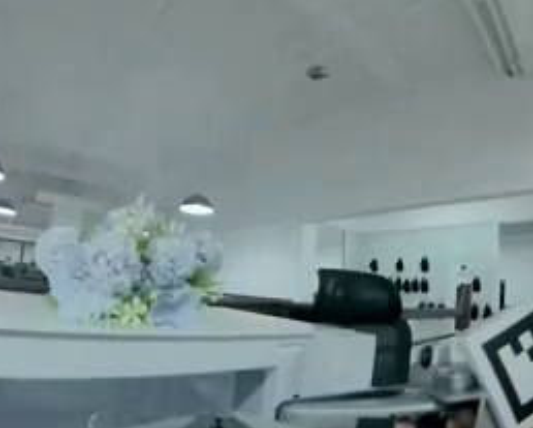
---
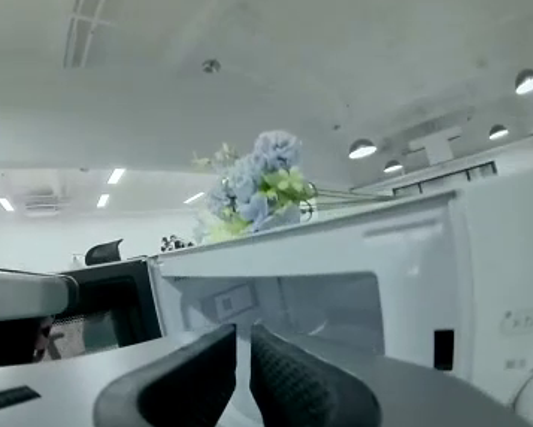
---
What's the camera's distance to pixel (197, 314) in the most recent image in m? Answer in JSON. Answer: {"estimate_m": 0.32}
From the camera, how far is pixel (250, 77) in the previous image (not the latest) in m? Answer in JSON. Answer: {"estimate_m": 3.71}
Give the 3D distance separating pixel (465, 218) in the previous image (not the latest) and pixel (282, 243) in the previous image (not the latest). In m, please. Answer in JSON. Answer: {"estimate_m": 2.93}
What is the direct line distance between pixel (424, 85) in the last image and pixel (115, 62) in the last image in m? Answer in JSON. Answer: {"estimate_m": 5.47}
